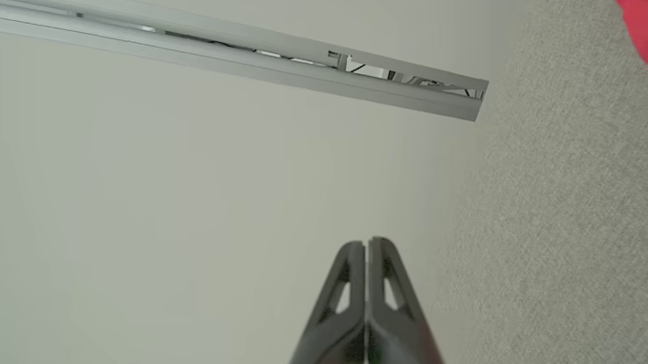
camera range to the spot at pixel column 65, row 216: 84.9 cm.
camera range to the spot at pixel column 563, row 75: 25.0 cm.
camera range to the spot at pixel column 570, row 157: 22.6 cm.
camera range to the spot at pixel column 10, row 170: 81.9 cm.
camera range to the spot at pixel column 600, row 219: 18.9 cm.
camera range to the spot at pixel column 580, row 316: 18.8 cm.
the spot at pixel column 82, row 44 observed depth: 72.9 cm.
